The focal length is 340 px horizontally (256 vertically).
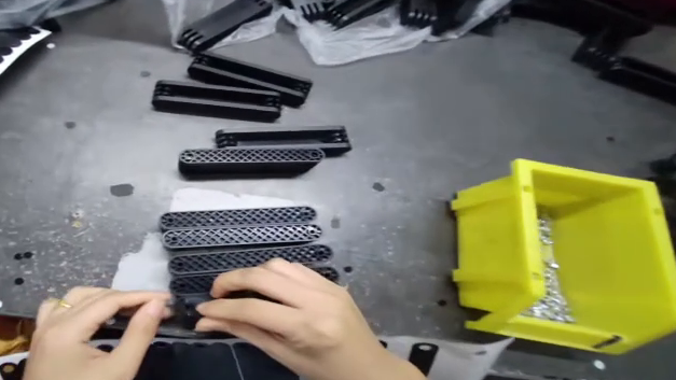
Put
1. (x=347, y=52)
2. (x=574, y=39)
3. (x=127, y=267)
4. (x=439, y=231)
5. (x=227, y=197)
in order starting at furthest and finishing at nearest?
(x=574, y=39)
(x=347, y=52)
(x=439, y=231)
(x=227, y=197)
(x=127, y=267)

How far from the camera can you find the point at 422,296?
36.1cm

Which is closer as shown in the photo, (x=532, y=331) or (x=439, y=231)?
(x=532, y=331)

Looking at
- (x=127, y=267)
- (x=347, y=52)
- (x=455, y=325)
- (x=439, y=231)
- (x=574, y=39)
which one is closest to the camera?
(x=127, y=267)

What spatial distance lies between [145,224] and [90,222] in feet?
0.165

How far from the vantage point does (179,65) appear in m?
0.356

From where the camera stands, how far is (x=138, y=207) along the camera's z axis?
27.6 centimetres

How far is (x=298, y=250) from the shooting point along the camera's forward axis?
0.292 meters

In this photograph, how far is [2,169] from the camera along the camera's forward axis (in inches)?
9.09

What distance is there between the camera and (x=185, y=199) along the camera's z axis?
0.298m

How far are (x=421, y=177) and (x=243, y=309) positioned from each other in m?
0.274

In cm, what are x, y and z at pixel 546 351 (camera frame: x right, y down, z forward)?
(16.9, 18.9, 39.6)

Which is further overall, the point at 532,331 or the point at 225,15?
the point at 225,15

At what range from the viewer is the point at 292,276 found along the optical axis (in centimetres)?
22.7

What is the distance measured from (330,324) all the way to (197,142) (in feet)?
0.787

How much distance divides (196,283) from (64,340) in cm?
10.3

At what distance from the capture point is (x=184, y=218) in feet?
0.851

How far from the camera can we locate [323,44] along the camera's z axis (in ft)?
1.442

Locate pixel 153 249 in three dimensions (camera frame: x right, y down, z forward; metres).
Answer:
(-0.154, 0.069, 0.268)

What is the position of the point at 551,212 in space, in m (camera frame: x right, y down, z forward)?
(0.191, 0.030, 0.449)

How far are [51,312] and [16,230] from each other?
0.343ft

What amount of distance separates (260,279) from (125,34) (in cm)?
38.8

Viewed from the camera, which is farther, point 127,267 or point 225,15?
point 225,15
